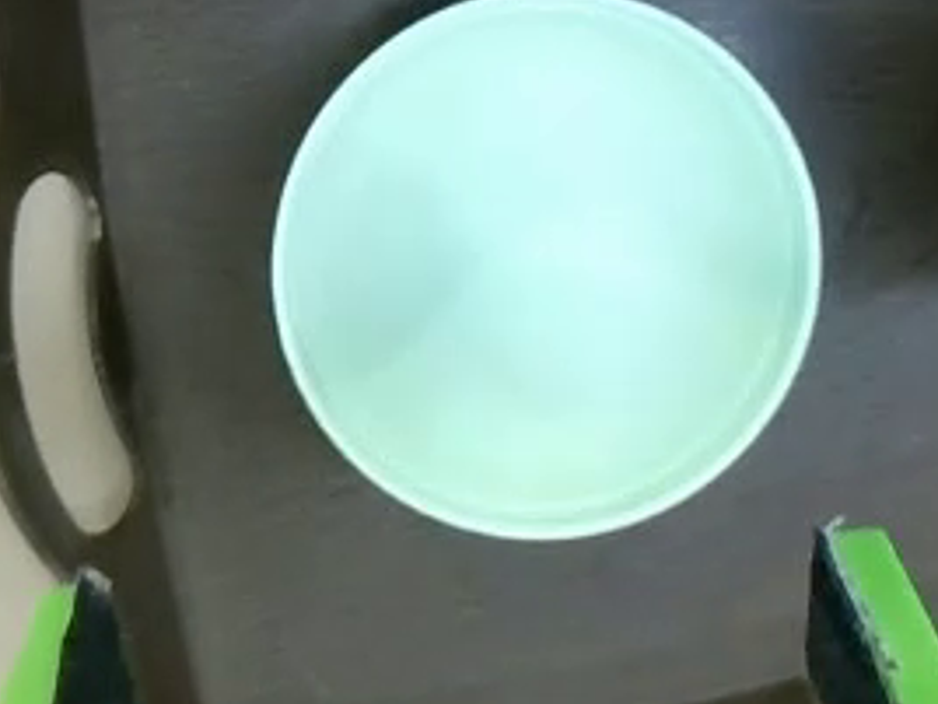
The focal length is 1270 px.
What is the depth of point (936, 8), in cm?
33.0
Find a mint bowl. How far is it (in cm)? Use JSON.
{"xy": [544, 264], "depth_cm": 30.3}
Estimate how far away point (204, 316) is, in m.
0.297
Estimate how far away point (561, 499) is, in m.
0.269
